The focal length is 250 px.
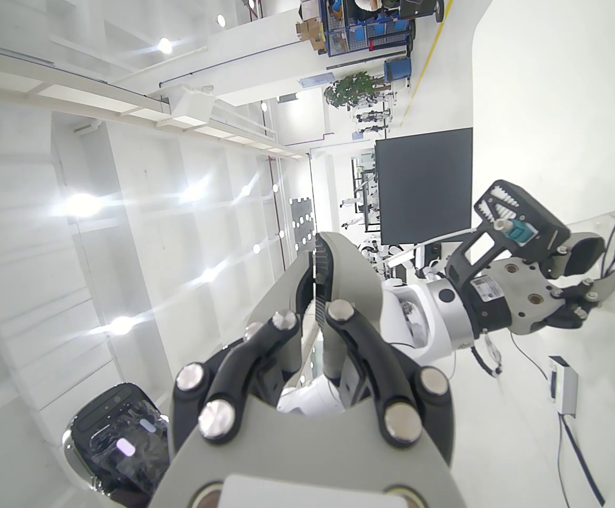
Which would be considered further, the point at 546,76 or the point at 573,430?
the point at 573,430

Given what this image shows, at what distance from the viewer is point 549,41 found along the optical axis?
0.308 m

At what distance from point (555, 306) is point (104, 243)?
14.806 feet

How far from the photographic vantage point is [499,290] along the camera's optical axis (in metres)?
0.241

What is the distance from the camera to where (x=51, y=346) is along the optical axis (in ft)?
9.092

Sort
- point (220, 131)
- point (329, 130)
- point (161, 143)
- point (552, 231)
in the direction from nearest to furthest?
point (552, 231) → point (161, 143) → point (220, 131) → point (329, 130)

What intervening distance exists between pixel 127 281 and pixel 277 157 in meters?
4.845

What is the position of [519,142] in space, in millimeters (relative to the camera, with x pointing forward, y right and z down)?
(416, 373, -193)

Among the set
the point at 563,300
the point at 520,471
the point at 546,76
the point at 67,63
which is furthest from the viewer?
the point at 67,63

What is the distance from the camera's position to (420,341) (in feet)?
0.884

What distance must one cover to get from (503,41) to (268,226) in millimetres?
6573

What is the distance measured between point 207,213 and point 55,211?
243.3 cm

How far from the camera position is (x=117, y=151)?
3698 millimetres

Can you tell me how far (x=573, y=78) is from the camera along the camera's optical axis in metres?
0.277

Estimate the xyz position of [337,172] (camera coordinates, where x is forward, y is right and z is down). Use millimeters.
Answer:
(6463, 900, -2073)

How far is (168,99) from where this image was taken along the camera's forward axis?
448.2cm

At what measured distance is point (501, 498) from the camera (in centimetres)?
179.1

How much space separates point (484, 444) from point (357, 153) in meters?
5.825

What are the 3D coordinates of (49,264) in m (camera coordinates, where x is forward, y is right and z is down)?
(2.854, -3.096, 0.124)

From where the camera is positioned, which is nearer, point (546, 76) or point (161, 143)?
point (546, 76)

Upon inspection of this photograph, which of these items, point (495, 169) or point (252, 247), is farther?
point (252, 247)

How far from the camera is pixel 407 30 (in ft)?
12.470

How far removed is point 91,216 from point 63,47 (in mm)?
2285
